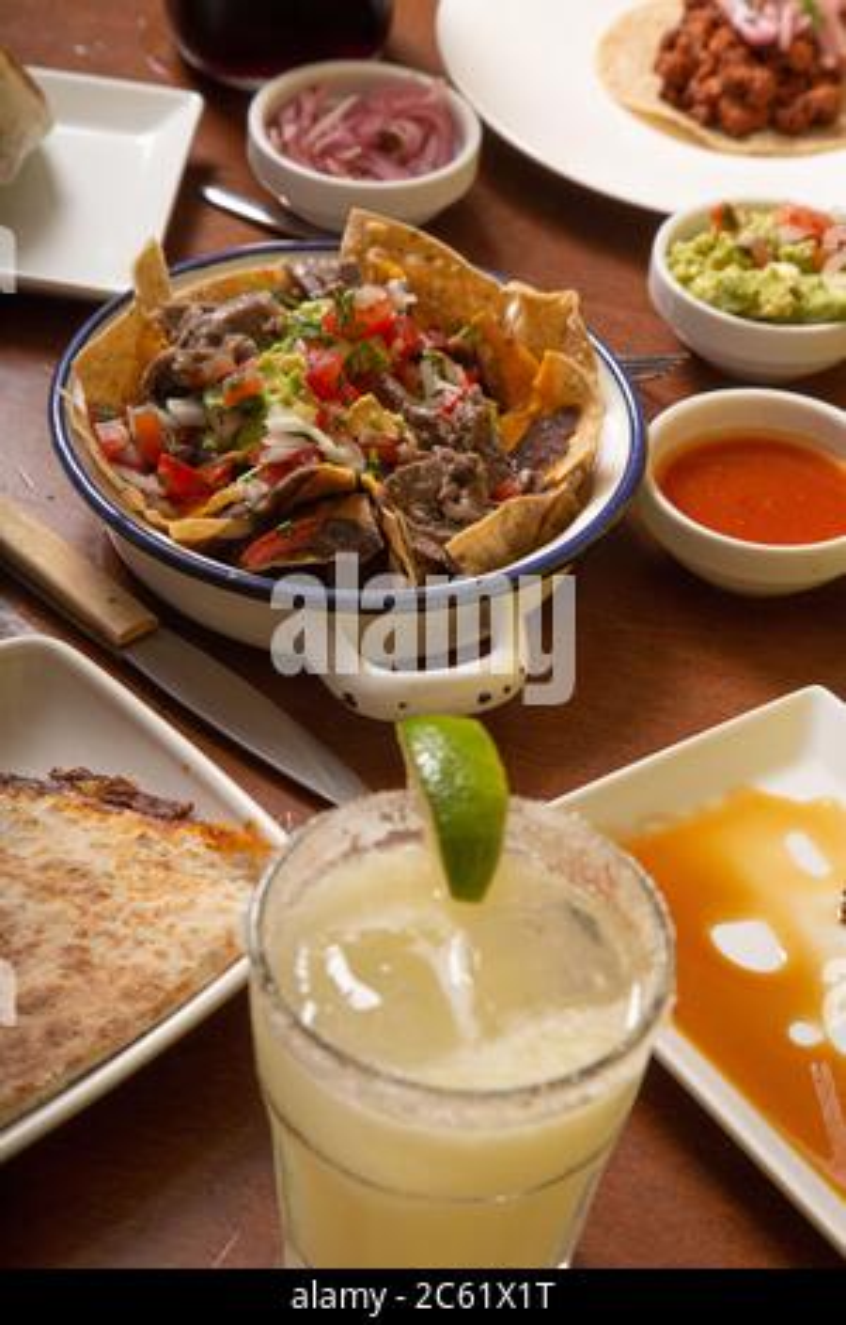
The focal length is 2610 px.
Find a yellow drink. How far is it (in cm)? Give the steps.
Location: (446, 1038)
Endpoints: (396, 1264), (514, 807)
Apparent size = √((514 − 396)² + (1264 − 807)²) = 472 px
Real size ≈ 10.9 cm
Depth = focal length × real size ÷ apparent size = 2610 × 10.9 ÷ 472 = 60.3 cm
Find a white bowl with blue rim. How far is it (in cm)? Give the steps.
Location: (339, 604)
Endpoints: (74, 486), (548, 587)
Apparent size = √((548 − 74)² + (587 − 486)²) = 485 px
Real size ≈ 14.5 cm
Depth = focal length × real size ÷ apparent size = 2610 × 14.5 ÷ 485 = 78.0 cm
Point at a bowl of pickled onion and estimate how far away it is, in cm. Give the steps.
Location: (362, 142)
Endpoints: (249, 133), (477, 150)
Apparent size = √((477 − 249)² + (150 − 133)²) = 229 px
Real size ≈ 9.0 cm
Depth = focal length × real size ÷ apparent size = 2610 × 9.0 ÷ 229 = 102.6 cm
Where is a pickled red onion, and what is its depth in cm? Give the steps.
Location: (368, 131)
Endpoints: (269, 133), (455, 131)
Apparent size = √((455 − 269)² + (133 − 131)²) = 186 px
Real size ≈ 7.4 cm
Depth = focal length × real size ÷ apparent size = 2610 × 7.4 ÷ 186 = 103.8 cm
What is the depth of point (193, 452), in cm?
83.8
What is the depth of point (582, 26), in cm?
117.2
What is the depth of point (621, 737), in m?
0.80
